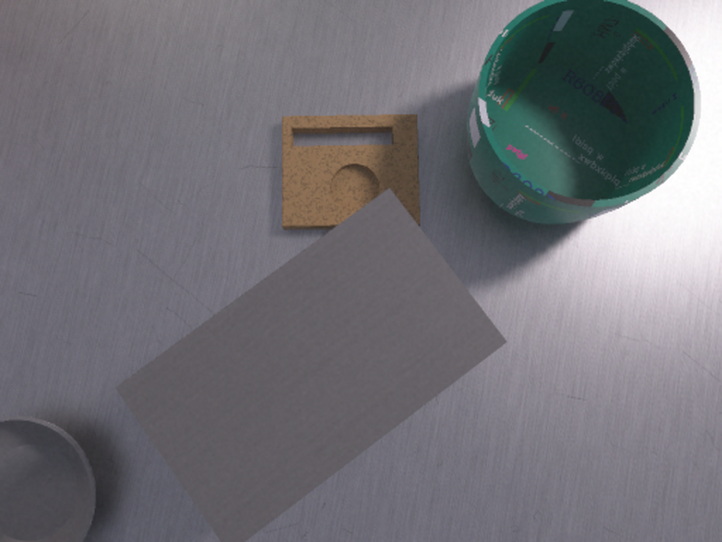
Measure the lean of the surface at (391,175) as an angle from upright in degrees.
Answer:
around 90°
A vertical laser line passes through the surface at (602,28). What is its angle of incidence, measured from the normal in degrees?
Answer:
around 88°
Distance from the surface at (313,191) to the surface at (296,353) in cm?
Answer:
around 13.7 centimeters
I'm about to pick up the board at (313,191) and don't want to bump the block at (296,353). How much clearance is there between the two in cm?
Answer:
around 0.7 centimeters
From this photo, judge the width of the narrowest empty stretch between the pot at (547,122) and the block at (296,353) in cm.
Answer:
around 5.6 centimeters
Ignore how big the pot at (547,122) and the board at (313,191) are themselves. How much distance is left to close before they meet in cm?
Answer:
around 2.6 centimeters
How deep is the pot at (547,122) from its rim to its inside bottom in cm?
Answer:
around 6.2 centimeters
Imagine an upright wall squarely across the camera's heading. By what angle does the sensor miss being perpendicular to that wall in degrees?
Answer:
around 7°
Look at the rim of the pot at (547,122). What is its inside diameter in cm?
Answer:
around 9.5 centimeters
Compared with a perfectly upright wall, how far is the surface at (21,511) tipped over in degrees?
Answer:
around 90°
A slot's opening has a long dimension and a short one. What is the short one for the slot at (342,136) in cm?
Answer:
around 1.0 centimeters
